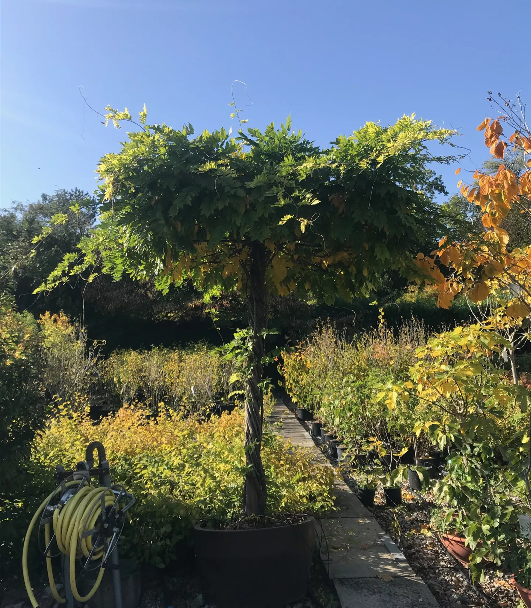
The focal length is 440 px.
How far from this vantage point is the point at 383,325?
8359mm

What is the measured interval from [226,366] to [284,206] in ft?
19.1

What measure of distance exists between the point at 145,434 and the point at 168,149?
2546 millimetres

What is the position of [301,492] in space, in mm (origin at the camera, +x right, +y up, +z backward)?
(237, -1260, -2918)

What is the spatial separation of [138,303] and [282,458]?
7.70m

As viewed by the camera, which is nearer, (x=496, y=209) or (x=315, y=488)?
(x=496, y=209)

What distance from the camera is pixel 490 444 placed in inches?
105

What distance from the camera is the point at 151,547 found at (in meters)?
2.39

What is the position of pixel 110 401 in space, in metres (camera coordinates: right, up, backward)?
(-2.57, -1.62, -7.26)

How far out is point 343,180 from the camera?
2068mm

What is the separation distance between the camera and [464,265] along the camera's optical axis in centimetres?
215

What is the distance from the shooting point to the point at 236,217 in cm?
205

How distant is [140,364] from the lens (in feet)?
25.0

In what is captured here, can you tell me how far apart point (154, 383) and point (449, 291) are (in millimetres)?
5630

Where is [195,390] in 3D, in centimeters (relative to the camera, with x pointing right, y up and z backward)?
(-106, -131, -665)

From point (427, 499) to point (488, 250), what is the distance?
257 centimetres

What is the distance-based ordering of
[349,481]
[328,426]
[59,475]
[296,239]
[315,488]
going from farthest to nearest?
1. [328,426]
2. [349,481]
3. [315,488]
4. [296,239]
5. [59,475]

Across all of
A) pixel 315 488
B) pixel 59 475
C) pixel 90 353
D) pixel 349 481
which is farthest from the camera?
pixel 90 353

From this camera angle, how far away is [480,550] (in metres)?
2.29

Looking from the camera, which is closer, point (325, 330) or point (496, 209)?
point (496, 209)

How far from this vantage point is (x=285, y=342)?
10742 mm

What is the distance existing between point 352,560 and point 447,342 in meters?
1.50
